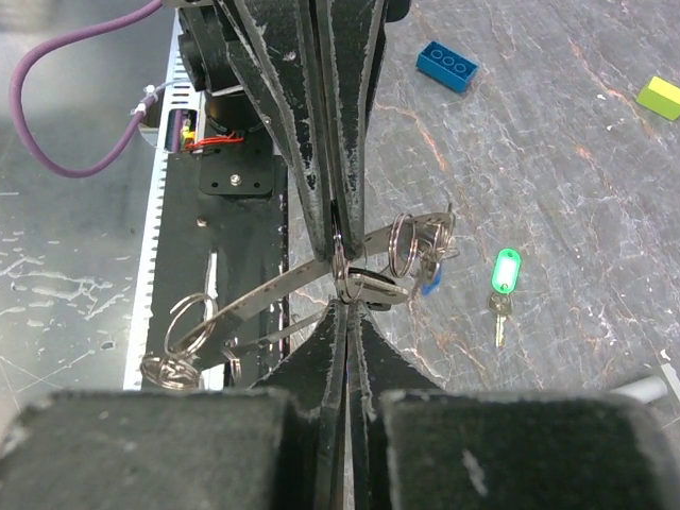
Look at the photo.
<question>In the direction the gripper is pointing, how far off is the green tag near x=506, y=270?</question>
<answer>18.7cm</answer>
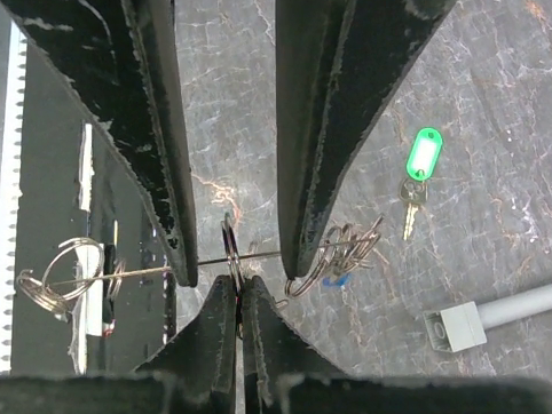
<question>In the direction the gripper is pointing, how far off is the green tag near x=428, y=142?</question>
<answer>23.9cm</answer>
